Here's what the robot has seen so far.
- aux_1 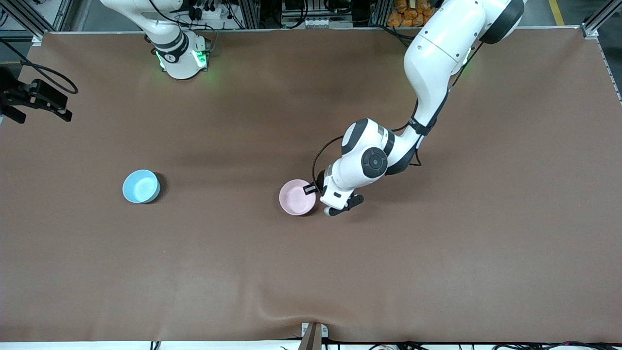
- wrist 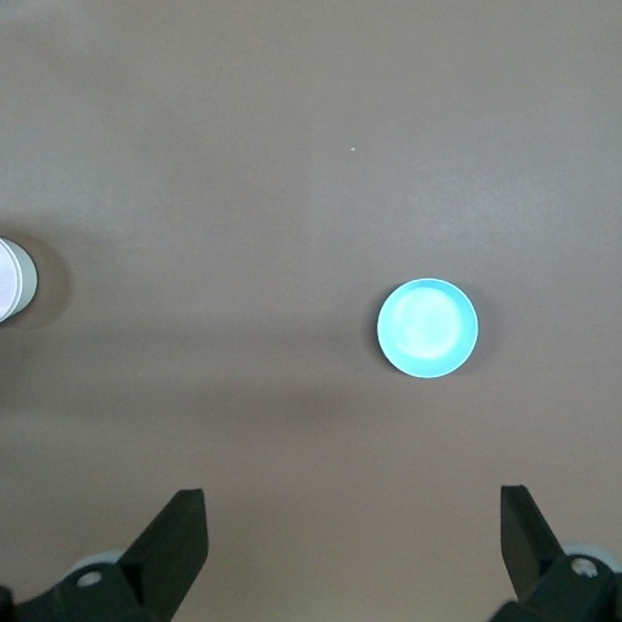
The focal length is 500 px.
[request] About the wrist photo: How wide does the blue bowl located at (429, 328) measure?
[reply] 4.9 inches wide.
